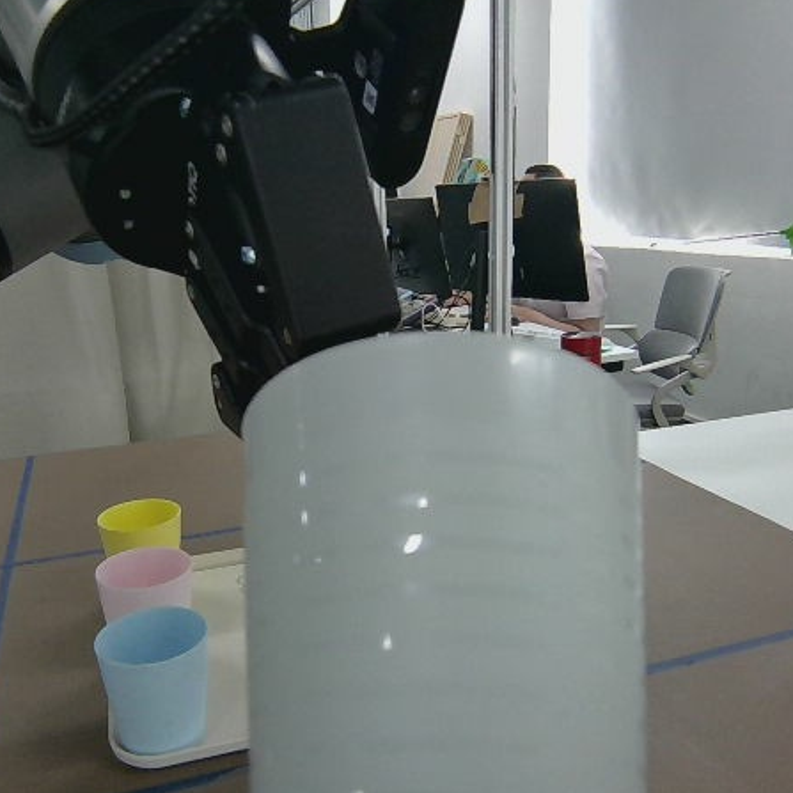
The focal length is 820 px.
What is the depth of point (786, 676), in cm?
62.3
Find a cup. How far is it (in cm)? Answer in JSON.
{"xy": [169, 696], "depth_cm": 54.7}
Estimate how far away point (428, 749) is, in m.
0.119
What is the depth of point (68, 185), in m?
0.351
